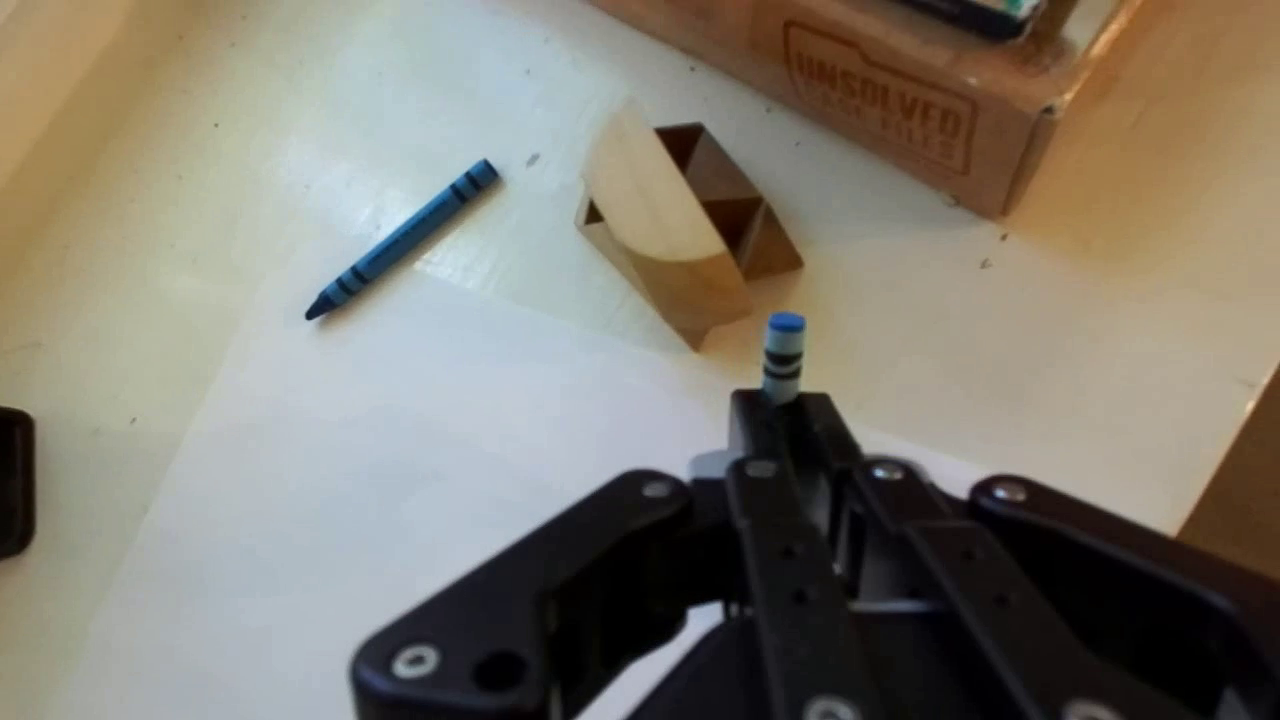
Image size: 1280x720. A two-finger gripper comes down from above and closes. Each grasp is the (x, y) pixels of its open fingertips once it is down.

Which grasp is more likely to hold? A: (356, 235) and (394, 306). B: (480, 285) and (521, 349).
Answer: A

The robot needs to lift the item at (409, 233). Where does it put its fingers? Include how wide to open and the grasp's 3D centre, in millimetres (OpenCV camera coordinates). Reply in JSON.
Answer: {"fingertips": [[386, 218], [422, 274]], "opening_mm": 29, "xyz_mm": [-86, -42, 261]}

